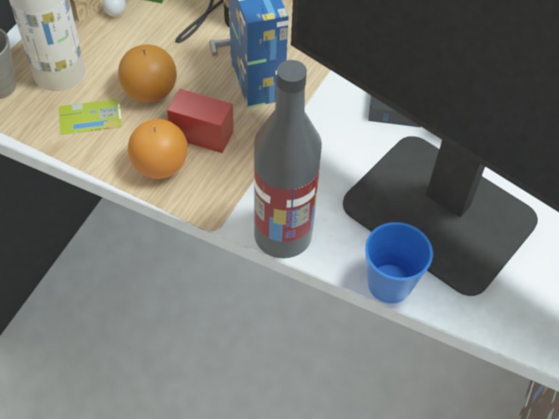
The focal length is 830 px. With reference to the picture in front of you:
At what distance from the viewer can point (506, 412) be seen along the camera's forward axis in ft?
6.074

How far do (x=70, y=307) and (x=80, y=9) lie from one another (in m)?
0.906

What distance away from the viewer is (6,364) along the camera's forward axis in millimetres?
1886

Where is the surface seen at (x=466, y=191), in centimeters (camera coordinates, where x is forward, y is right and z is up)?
(104.1, 23.5, 2.3)

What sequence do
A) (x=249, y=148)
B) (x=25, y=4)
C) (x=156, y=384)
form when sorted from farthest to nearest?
(x=156, y=384)
(x=249, y=148)
(x=25, y=4)

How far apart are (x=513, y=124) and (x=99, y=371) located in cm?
127.4

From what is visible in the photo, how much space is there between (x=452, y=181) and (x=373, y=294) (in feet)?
0.576

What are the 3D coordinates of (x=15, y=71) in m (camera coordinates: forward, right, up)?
(1.224, -0.390, 0.204)

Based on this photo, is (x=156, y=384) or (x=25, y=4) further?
(x=156, y=384)

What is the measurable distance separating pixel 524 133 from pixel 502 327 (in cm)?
25.4

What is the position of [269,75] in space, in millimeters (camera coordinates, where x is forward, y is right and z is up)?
(1151, -14, 187)

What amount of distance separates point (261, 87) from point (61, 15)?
28.6cm

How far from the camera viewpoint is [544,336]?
100.2 cm

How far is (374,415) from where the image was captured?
1840 millimetres

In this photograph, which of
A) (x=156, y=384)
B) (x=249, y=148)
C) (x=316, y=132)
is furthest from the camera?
(x=156, y=384)

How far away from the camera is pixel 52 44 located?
3.711 feet

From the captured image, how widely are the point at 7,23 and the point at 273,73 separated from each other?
24.49 inches

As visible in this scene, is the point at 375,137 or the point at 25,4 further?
the point at 375,137

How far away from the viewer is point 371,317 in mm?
1977

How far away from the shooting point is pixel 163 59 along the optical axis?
1.150 metres

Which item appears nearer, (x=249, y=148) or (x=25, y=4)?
(x=25, y=4)

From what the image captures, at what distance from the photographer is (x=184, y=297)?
1.996m

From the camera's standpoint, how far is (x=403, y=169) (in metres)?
1.127
